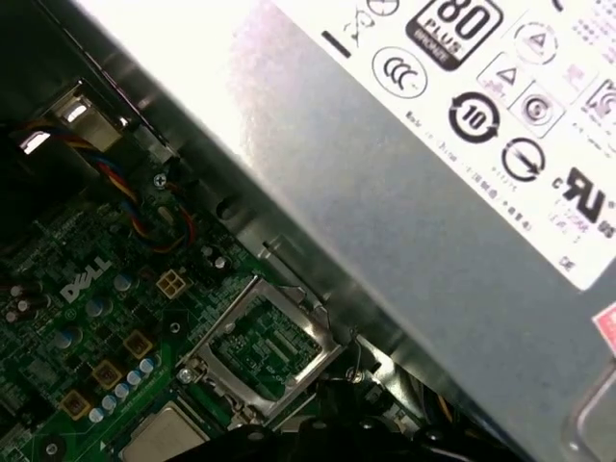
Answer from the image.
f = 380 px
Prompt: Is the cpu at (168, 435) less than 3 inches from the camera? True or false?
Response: false

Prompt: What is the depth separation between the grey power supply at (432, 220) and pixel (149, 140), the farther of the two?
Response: 5.8 inches, approximately.

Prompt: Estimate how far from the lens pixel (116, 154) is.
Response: Close to 6.6 inches.

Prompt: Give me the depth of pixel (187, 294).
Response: The camera is 7.2 inches from pixel (187, 294).

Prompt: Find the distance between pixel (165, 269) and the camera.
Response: Maybe 7.1 inches.

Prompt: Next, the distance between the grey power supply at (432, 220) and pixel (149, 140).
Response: It comes to 7.2 inches.

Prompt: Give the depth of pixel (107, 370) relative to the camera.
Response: The camera is 6.7 inches from pixel (107, 370).

